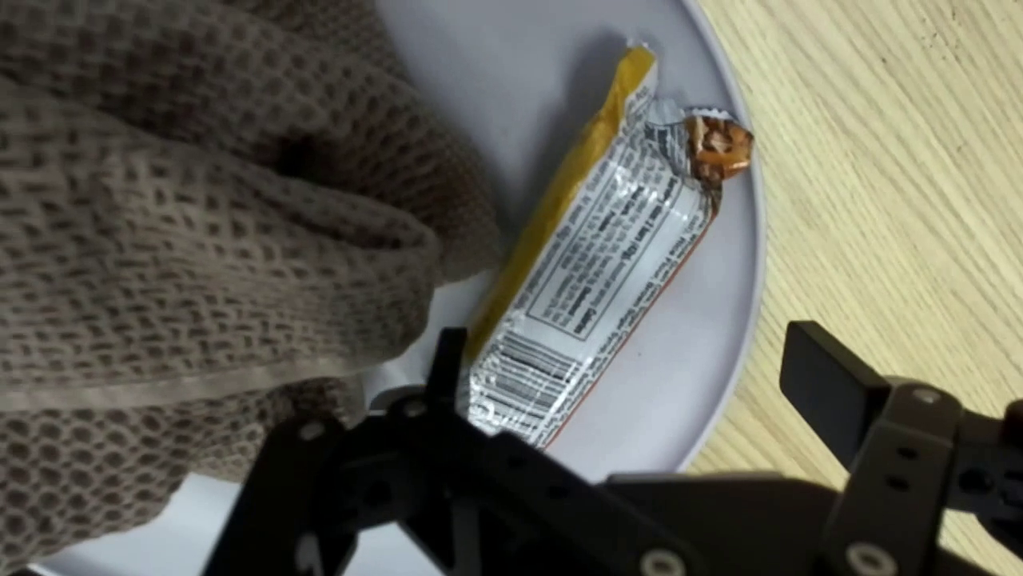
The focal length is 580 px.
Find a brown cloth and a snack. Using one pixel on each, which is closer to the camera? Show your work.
Brown cloth: at (246, 210), depth ≈ 10.3 cm
Snack: at (630, 205), depth ≈ 14.7 cm
Comparison: 10.3 < 14.7
Closer: brown cloth
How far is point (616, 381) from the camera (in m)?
0.20
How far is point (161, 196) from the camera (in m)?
0.10
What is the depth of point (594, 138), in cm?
14.7
